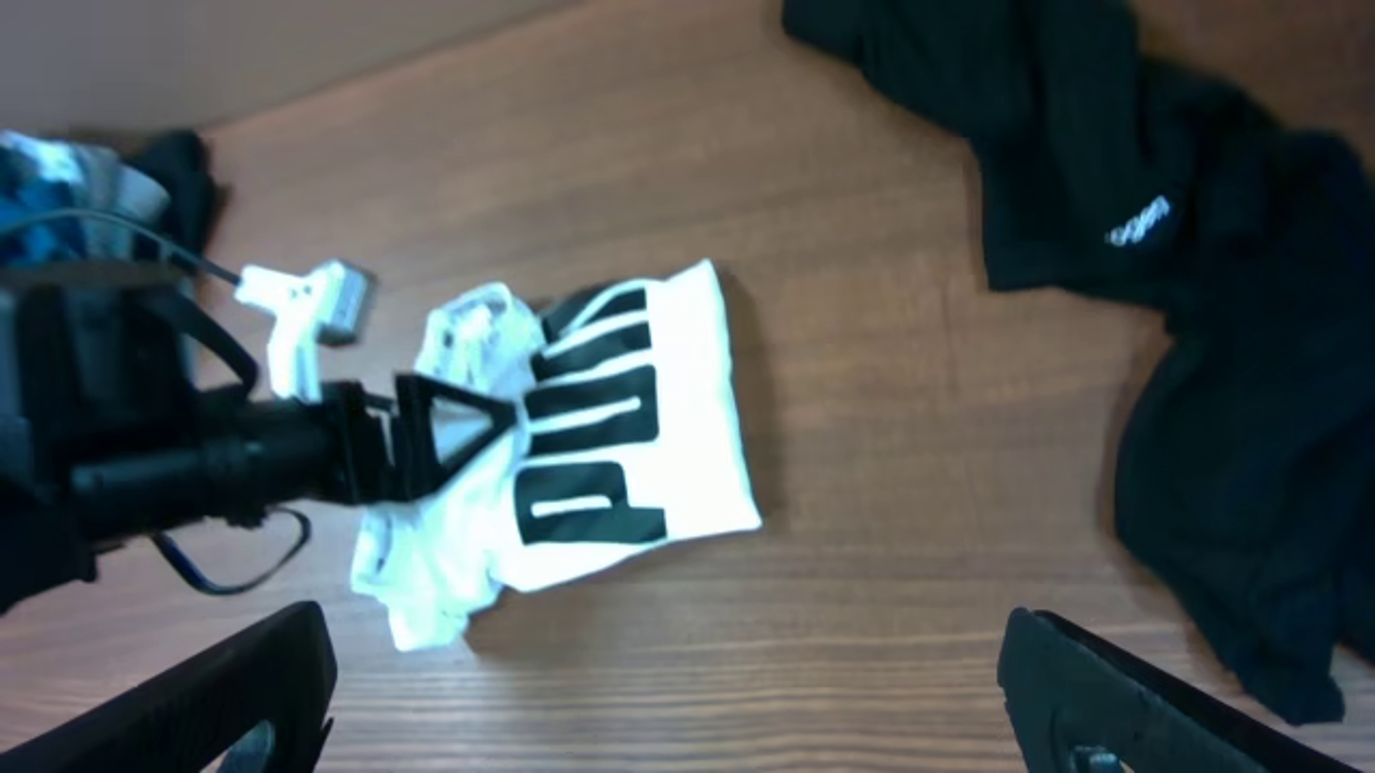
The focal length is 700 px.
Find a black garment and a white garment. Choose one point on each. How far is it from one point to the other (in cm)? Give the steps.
Black garment: pixel (1176, 207), depth ~ 33.2 cm
White garment: pixel (613, 479), depth ~ 38.7 cm
Gap in the image plane ~ 30.8 cm
Depth gap = 38.7 - 33.2 = 5.5 cm
Total distance = sqrt(gap in the image plane**2 + depth gap**2) = sqrt(30.8**2 + 5.5**2) = 31.3 cm
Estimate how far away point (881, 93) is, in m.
0.454
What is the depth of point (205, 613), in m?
0.501
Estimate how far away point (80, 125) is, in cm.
65.5
